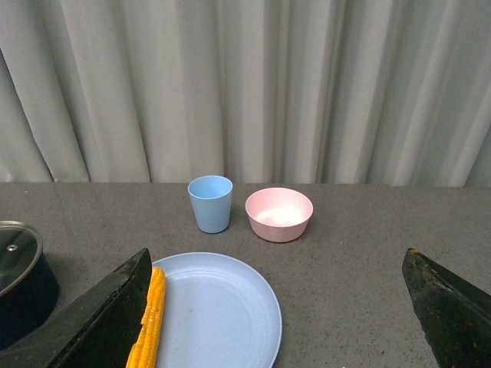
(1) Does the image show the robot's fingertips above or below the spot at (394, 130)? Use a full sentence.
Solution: The robot's fingertips appear below the spot at (394, 130) in the image.
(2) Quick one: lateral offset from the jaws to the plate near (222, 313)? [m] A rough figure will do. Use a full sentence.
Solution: Measured left/right from the fingertips, the plate near (222, 313) sits 0.04 metres to the left.
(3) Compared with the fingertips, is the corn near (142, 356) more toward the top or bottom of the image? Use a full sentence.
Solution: The corn near (142, 356) is nearer the bottom of the image than the fingertips.
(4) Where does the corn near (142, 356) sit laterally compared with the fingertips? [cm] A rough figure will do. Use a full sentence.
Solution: Measured sideways from the fingers, the position of the corn near (142, 356) is 12 centimetres to the left.
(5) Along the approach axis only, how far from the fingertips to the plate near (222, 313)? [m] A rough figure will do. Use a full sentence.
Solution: For the fingertips to be even with the plate near (222, 313), the arm must advance 0.19 metres.
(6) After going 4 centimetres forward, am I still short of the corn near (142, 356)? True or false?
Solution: true
